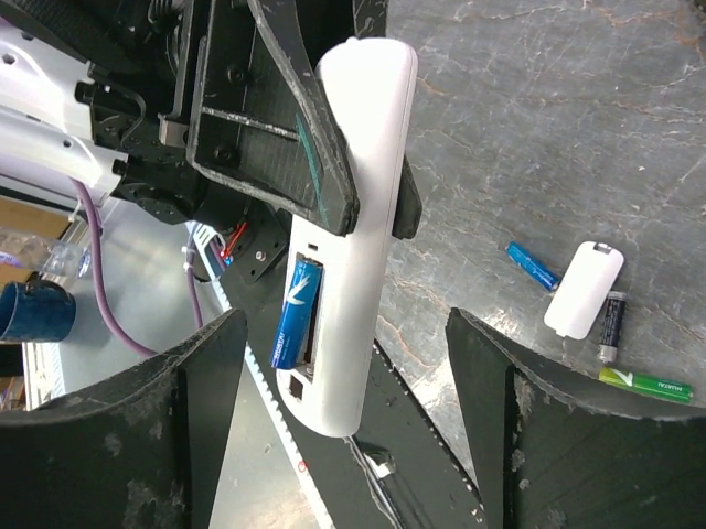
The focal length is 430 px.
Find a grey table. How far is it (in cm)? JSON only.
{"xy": [496, 99], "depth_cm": 34.4}
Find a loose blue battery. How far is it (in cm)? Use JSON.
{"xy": [532, 266], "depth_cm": 28.9}
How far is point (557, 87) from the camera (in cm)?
31.7
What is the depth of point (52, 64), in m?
0.25
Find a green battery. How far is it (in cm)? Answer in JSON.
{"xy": [645, 384], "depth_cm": 23.8}
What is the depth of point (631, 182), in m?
0.27
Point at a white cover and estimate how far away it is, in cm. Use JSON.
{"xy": [585, 287], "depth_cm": 27.0}
